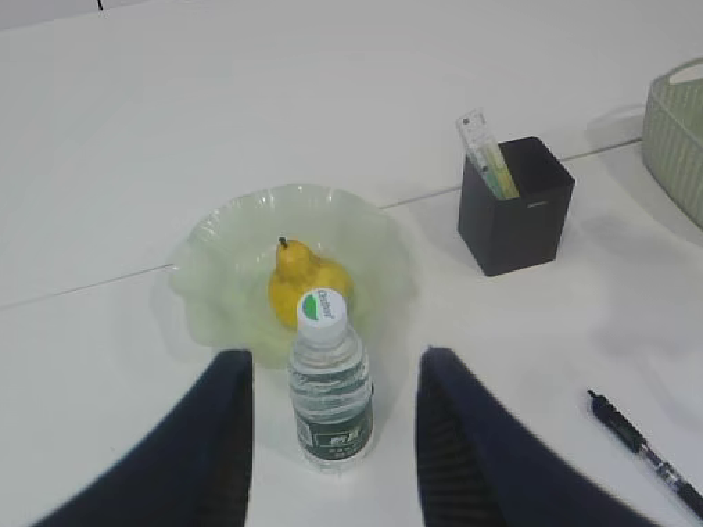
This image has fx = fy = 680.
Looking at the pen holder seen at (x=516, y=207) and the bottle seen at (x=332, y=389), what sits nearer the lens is the bottle.
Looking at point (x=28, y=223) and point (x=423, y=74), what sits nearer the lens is point (x=28, y=223).
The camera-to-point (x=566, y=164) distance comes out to 30.6 inches.
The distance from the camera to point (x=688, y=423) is 22.1 inches.
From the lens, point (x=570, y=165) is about 30.5 inches away.
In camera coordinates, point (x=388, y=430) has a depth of 22.3 inches.
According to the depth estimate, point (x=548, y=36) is 37.7 inches from the camera.
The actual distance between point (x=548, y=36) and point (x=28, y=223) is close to 28.5 inches.
